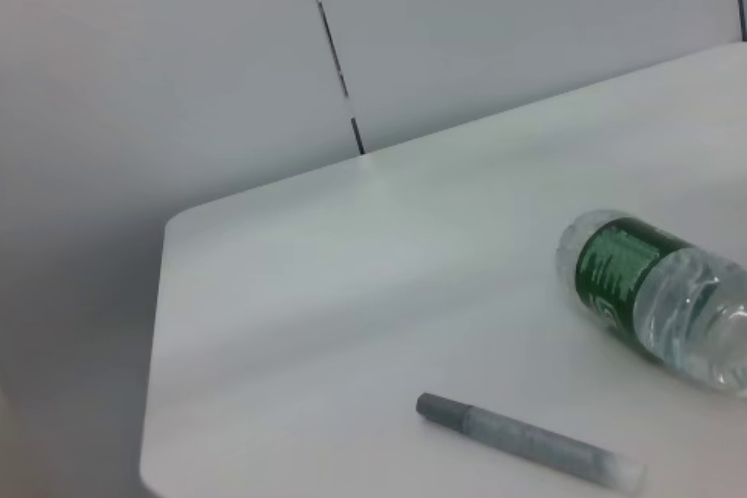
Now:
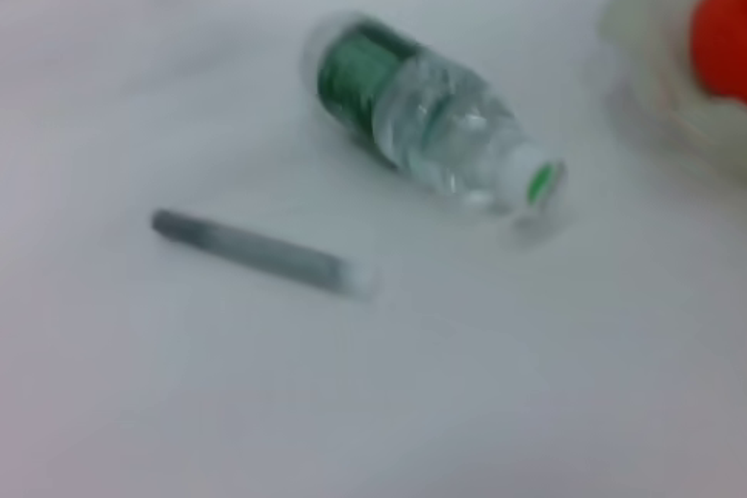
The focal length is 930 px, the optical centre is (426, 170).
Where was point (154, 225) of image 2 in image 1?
[417, 409]
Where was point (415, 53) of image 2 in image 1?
[675, 247]
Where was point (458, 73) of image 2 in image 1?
[721, 266]
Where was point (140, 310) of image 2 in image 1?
[408, 493]
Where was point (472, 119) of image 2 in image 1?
[741, 313]
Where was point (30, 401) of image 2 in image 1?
out of view
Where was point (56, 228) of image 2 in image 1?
[331, 410]
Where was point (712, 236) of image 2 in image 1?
out of view
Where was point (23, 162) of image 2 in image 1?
[303, 348]
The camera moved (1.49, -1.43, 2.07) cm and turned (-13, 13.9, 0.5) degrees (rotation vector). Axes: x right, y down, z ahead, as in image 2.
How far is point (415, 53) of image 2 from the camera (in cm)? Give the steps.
Match in image 1: (675, 247)
Lens distortion: small
Without the rotation = (675, 247) rotated by (13, -13.9, -0.5) degrees = (443, 34)
Shift in x = 443 − 415 = 28 px
Pixels from centre = 443 − 426 = 17 px
Depth = (focal length × move right − pixels from centre × move ahead) ÷ shift = (930 × 1.49 − 17 × 2.07) ÷ 28 = (1385.7 − 35.19) ÷ 28 = 1350.51 ÷ 28 = 48.2 cm
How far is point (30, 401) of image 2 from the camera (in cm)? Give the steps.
Match in image 1: out of view, so can't triangulate
Estimated depth ≈ 40.4 cm
